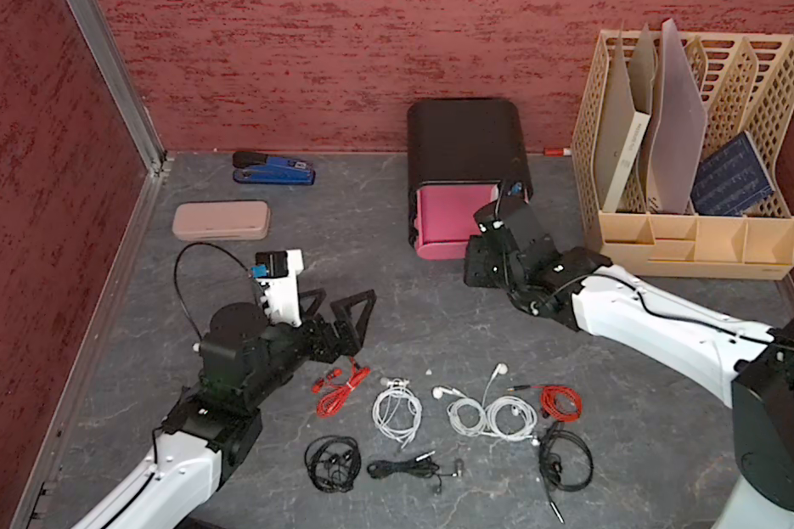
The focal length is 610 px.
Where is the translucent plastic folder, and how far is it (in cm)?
(678, 137), 103.9 cm
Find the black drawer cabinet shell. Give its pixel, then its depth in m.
(454, 142), 1.056 m
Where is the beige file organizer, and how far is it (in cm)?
(751, 82), 102.4 cm
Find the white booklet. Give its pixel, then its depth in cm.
(628, 156), 92.7 cm
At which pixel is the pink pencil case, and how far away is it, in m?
(197, 220), 1.104 m
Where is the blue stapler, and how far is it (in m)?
(262, 169), 1.186 m
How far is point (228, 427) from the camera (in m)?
0.62
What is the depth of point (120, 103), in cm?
112.9
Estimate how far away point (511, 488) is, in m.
0.84
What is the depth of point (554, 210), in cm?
115.7
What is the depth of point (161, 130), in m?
1.23
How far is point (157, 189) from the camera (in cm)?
120.9
